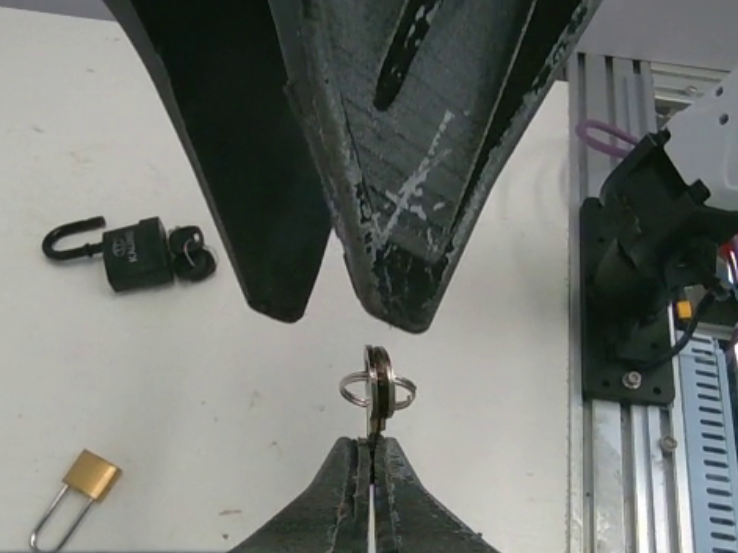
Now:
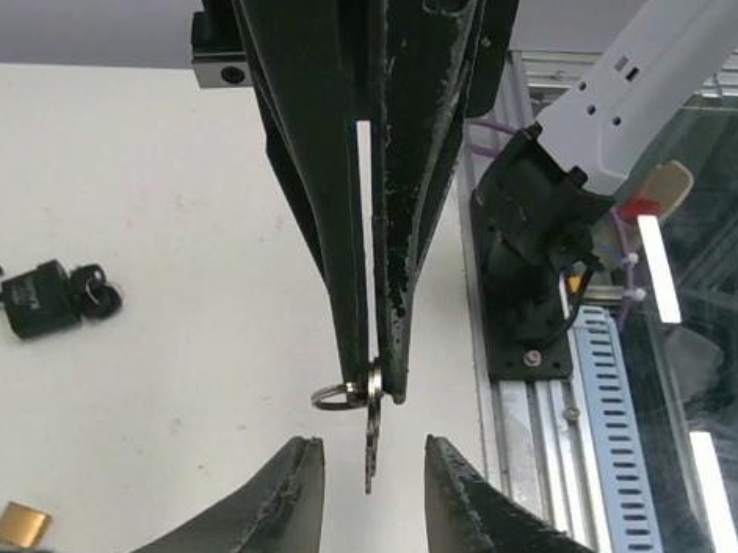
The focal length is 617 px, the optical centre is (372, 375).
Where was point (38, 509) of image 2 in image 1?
[110, 461]
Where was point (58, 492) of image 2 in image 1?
[131, 448]
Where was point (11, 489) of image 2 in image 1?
[87, 438]
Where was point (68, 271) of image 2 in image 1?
[167, 230]
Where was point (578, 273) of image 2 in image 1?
[692, 297]
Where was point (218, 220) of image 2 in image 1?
hidden
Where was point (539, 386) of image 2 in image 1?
[635, 410]
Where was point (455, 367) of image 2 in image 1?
[547, 378]
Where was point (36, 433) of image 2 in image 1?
[117, 385]
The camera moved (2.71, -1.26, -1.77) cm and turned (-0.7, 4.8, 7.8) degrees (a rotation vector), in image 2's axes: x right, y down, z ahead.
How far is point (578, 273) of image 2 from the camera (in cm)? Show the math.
In image 1: (692, 297)
Lens distortion: small
Without the rotation = (692, 297) rotated by (0.7, -4.8, -7.8) degrees = (616, 255)
Parallax in x = 616 − 578 = 38 px
Pixels from centre = 616 − 372 = 244 px
Depth = (focal length × move right − pixels from centre × move ahead) ÷ parallax = (617 × 2.71 − 244 × (-1.77)) ÷ 38 = (1672.07 − (-431.88)) ÷ 38 = 2103.95 ÷ 38 = 55.4 cm
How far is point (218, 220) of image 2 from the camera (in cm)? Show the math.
In image 1: hidden, so can't triangulate
Estimated depth ≈ 55.8 cm
